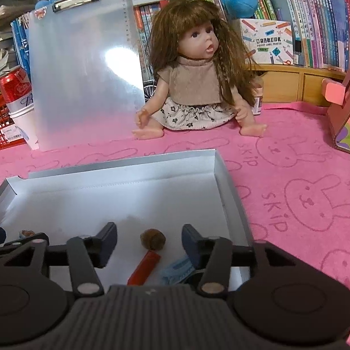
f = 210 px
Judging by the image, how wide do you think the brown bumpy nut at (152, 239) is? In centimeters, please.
2.2 cm
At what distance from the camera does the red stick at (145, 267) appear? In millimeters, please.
161 mm
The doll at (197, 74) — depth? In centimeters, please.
30.6 cm
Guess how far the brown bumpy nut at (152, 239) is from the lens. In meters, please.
0.174 m
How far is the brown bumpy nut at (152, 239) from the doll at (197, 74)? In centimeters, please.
26.1 cm
